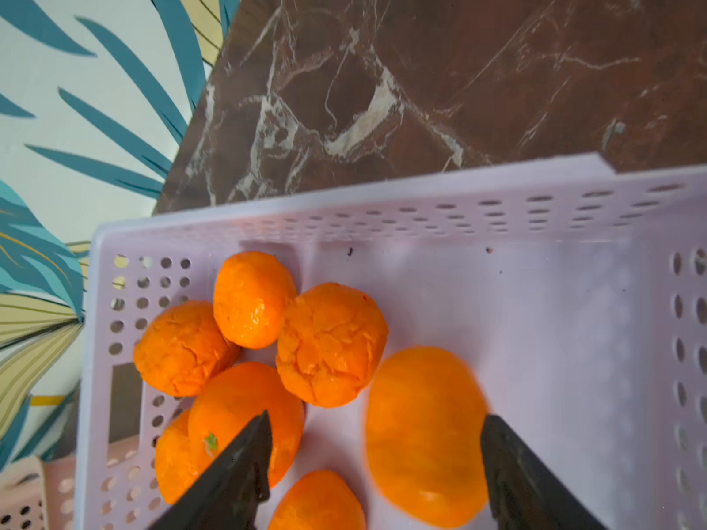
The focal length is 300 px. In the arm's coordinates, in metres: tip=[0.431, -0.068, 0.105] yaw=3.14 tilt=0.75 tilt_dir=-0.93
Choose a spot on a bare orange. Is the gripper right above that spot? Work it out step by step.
Bare orange: pixel (255, 288)
Spot straight below the gripper: (448, 374)
Offset right in the picture ≈ -0.108 m
Offset up in the picture ≈ 0.045 m
Picture right, in the arm's axes = (cos(yaw), sin(yaw)) = (cos(3.14), sin(3.14)) = (-1.000, 0.002)
Picture up, in the arm's axes = (-sin(yaw), cos(yaw)) = (-0.002, -1.000)
Move = offset right × picture right + offset up × picture up = -0.108 × (-1.000, 0.002) + 0.045 × (-0.002, -1.000) = (0.108, -0.045) m
Target = tip + move = (0.431, -0.068) + (0.108, -0.045) = (0.539, -0.113) m
Distance to move = √(0.108² + (-0.045)²) = 0.117 m
Lined up (within 0.02 m)? 0.117 ≥ 0.02, so no
